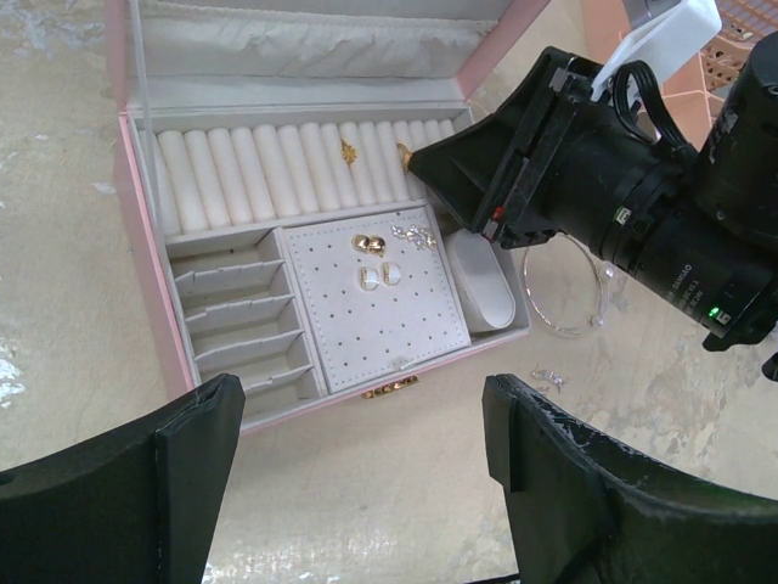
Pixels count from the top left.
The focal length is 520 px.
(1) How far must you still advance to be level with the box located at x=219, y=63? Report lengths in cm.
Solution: 18.7 cm
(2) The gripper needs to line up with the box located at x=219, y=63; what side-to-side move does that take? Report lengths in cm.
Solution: 8.3 cm to the left
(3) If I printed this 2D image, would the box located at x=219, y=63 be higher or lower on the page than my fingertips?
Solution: higher
